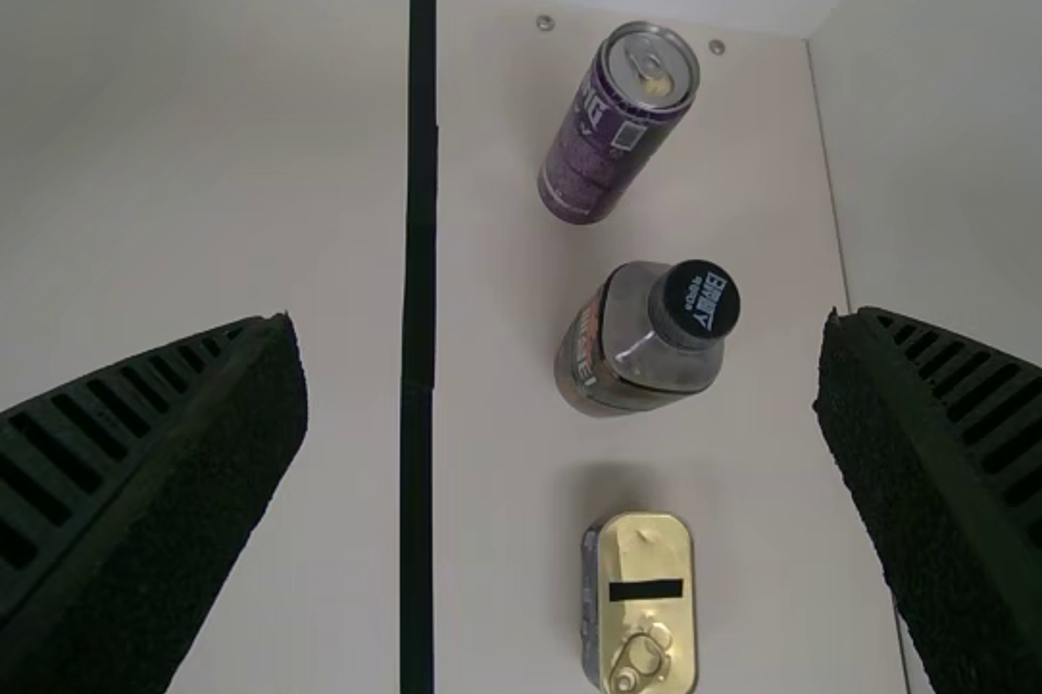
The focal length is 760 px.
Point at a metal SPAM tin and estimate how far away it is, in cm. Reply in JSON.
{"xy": [656, 564], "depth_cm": 41.8}
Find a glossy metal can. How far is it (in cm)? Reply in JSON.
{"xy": [612, 141], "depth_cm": 41.2}
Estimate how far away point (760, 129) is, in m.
0.594
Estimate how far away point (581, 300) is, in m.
0.504
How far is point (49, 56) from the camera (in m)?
0.449
